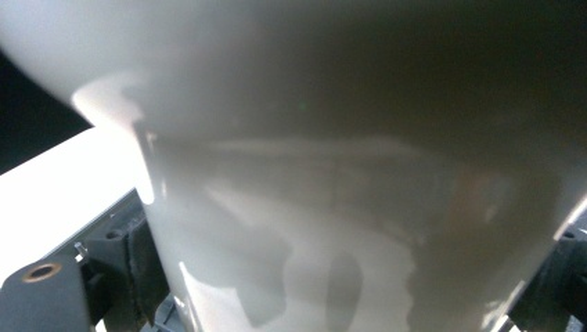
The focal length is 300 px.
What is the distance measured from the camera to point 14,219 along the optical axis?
0.30 metres

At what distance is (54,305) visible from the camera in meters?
0.05

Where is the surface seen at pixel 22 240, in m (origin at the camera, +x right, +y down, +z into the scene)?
(-0.250, 0.069, 0.277)

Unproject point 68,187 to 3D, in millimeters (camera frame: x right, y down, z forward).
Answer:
(-253, 25, 336)

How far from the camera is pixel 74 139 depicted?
421 millimetres

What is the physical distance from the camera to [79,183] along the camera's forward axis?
1.120 feet

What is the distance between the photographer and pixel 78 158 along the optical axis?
381mm

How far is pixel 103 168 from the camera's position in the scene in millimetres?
362

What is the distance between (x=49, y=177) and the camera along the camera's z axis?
13.85 inches

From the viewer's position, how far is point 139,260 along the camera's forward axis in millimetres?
67

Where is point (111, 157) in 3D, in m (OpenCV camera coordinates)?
(-0.231, -0.011, 0.381)

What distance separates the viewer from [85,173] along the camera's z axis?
0.35 metres
